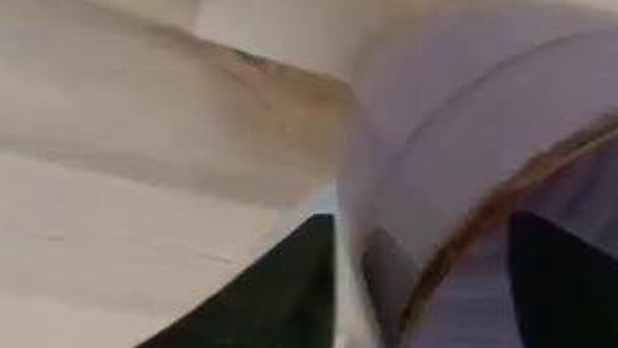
From the viewpoint of this photo, the point at <26, 35> is 16.3cm away.
The z-distance from the camera to the point at <14, 35> is 16.3cm.
From the camera's viewpoint, the closer of the point at <550, 238> and the point at <45, 168> is the point at <550, 238>.
Out of the point at <6, 34> and the point at <537, 290>, the one further from the camera is the point at <6, 34>.
The camera is separated from the point at <224, 247> by 20.2cm.
The actual distance between the point at <550, 238> and the point at <224, 247> is close to 12.7cm.
